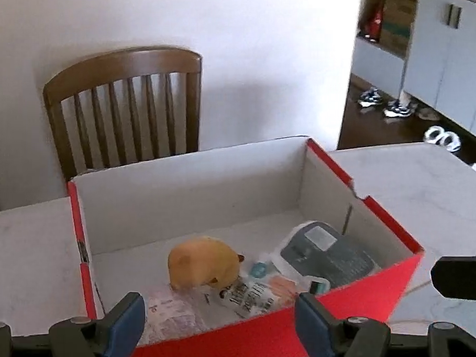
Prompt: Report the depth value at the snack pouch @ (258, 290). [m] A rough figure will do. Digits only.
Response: 0.37

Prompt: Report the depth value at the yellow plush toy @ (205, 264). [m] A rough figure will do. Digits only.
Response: 0.34

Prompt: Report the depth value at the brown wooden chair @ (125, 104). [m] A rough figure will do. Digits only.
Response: 1.07

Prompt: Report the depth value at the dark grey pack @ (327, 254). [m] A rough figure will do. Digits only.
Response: 0.38

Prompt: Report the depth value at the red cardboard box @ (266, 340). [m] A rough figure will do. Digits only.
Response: 0.29

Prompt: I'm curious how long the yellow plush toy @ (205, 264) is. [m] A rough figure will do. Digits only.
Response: 0.07

